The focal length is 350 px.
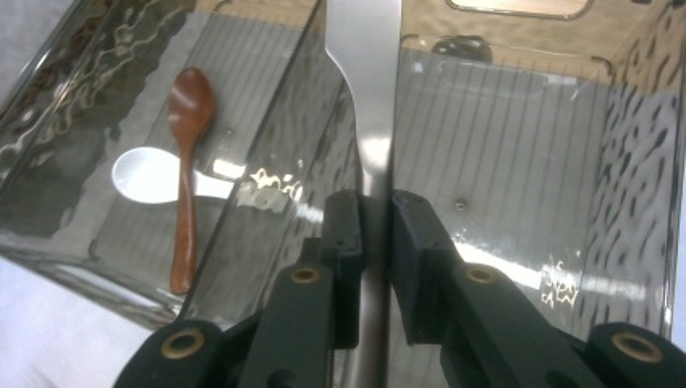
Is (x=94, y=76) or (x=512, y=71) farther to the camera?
(x=94, y=76)

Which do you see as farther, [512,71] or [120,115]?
[120,115]

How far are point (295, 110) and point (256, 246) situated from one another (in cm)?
8.6

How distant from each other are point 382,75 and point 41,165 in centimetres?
35.3

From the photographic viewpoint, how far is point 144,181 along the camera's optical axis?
26.3 cm

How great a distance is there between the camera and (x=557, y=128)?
0.231 meters

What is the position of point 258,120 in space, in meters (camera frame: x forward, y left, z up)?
(0.280, 0.067, 0.059)

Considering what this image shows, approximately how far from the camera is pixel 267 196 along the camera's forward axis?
210 millimetres

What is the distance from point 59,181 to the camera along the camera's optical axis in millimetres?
301

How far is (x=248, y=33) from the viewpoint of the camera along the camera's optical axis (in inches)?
12.18

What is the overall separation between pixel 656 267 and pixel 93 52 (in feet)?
1.492

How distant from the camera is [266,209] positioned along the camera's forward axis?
21.2 centimetres

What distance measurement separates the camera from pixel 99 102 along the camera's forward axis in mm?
321

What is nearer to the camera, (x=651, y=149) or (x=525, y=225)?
(x=651, y=149)

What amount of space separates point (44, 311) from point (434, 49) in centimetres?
36.0

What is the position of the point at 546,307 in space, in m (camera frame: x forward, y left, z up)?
(0.200, -0.117, -0.065)

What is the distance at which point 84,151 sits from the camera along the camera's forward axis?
0.306 m
